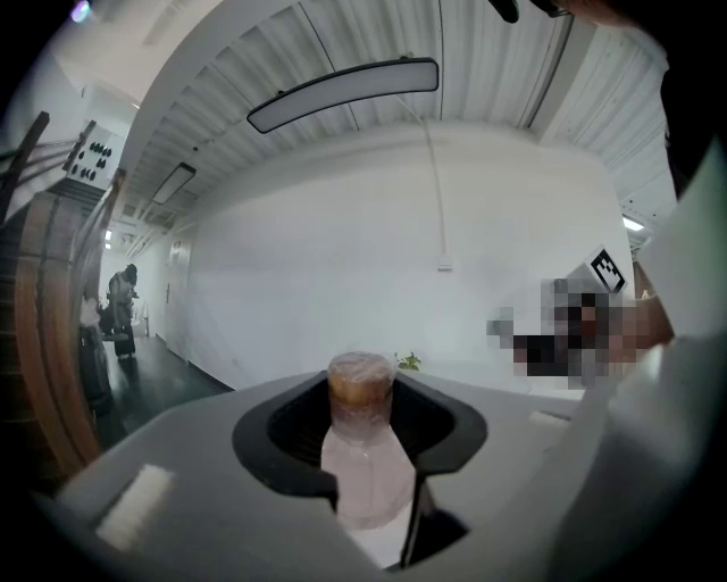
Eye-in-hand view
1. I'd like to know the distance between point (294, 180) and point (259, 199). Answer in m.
Roughly 0.46 m.
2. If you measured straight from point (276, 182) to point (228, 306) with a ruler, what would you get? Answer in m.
Roughly 1.38 m.
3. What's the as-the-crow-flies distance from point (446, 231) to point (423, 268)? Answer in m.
Roughly 0.30 m.
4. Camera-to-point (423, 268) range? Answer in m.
Roughly 1.04 m.
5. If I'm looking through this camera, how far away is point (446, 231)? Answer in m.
Roughly 1.02 m.
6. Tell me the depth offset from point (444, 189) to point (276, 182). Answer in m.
Roughly 0.45 m.
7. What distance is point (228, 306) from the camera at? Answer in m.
Roughly 1.53 m.
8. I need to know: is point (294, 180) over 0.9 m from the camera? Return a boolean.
True
